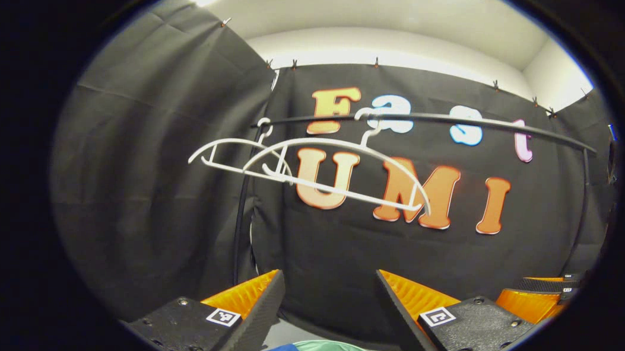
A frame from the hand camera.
> Please tell me the depth of point x=304, y=125 as seen from the camera.
Approximately 98.9 cm.
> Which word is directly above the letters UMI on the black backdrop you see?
The word "Fast" is above the letters UMI.
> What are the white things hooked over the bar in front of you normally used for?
They are normally used for hanging up clothes.
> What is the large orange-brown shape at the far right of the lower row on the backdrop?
It is a cut-out letter I.
